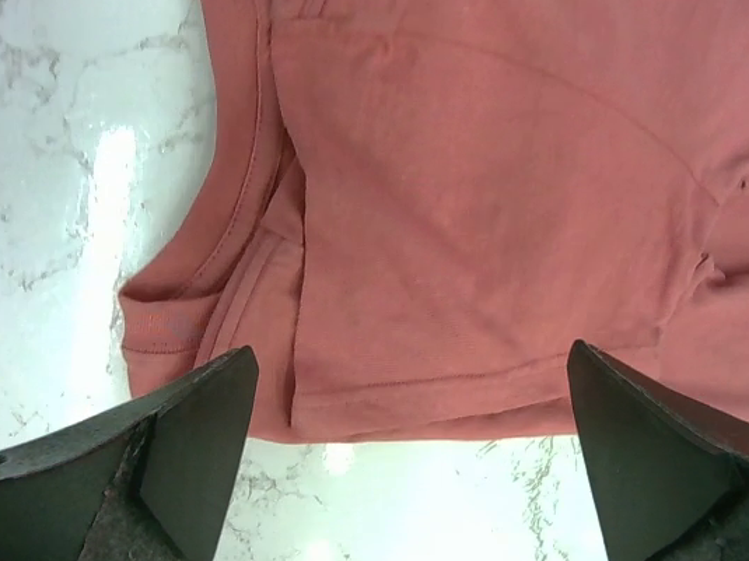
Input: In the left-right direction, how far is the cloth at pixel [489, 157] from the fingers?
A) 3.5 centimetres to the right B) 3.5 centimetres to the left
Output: A
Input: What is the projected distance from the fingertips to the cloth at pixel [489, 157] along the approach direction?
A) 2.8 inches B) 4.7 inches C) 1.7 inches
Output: B
